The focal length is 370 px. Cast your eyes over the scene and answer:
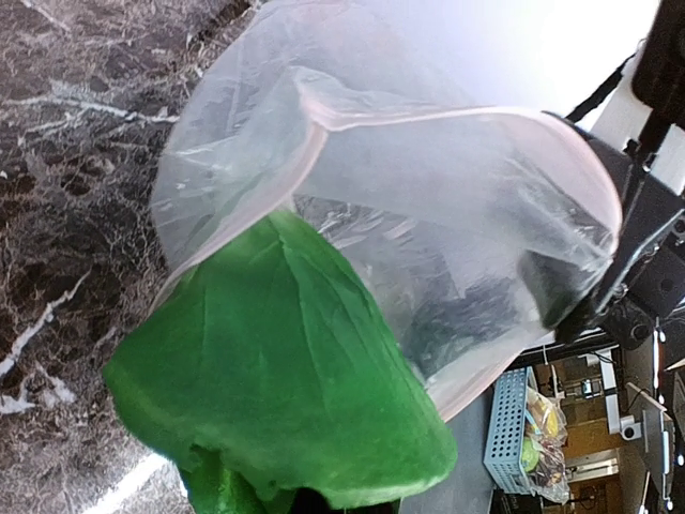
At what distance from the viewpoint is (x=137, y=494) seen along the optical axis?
156 millimetres

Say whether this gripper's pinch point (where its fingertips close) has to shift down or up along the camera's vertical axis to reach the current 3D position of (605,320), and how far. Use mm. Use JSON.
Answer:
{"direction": "up", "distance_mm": 27}

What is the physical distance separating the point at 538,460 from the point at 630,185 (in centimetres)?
74.6

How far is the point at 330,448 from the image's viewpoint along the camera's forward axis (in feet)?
0.23

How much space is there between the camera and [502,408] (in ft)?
2.31

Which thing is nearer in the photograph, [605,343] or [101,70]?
[101,70]

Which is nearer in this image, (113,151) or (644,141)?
(644,141)

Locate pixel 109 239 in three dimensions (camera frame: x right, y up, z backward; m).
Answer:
(-0.136, 0.012, -0.195)

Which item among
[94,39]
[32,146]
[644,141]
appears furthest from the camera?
[94,39]

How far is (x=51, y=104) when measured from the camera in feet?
0.57

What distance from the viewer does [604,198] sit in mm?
81

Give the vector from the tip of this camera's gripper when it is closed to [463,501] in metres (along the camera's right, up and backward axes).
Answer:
(0.221, -0.361, -0.413)

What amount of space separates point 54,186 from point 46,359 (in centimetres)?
9.8

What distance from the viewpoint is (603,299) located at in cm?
7.2

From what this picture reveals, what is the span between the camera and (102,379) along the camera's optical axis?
0.545 ft

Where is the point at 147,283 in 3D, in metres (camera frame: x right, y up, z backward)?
(-0.116, -0.015, -0.209)

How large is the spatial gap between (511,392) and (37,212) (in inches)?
34.08

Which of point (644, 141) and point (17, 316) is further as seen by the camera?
point (17, 316)

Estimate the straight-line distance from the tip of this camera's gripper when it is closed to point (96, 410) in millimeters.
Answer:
147

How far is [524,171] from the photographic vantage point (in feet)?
0.28

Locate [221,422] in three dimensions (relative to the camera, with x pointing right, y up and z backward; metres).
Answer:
(-0.025, -0.036, -0.073)

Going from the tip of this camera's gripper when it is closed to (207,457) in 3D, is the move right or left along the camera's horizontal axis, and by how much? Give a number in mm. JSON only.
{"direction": "left", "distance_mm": 30}

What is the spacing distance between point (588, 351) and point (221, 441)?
0.83m

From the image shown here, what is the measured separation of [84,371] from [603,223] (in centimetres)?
23.1

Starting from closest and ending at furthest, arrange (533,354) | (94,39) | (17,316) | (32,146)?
(17,316)
(32,146)
(94,39)
(533,354)

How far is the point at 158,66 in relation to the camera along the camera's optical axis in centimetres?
25.9

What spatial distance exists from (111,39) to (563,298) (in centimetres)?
33.0
